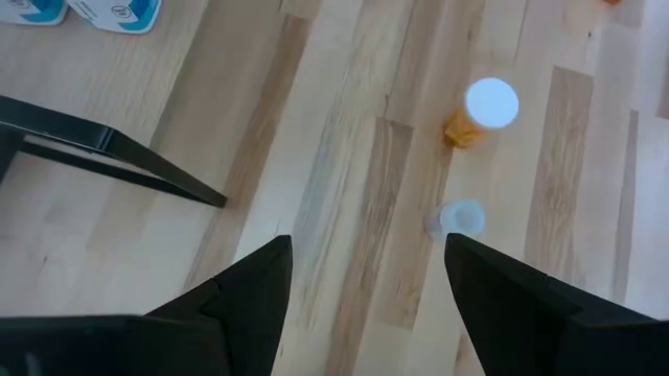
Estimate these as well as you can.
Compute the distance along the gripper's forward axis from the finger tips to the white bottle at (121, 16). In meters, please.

0.093 m.

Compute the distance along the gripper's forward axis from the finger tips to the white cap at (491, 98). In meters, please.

0.196 m.

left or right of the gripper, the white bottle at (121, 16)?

Left.

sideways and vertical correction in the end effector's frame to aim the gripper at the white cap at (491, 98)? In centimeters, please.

11.8 cm right, then 3.2 cm up.

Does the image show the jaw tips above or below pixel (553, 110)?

Below.

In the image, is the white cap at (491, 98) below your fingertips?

No.

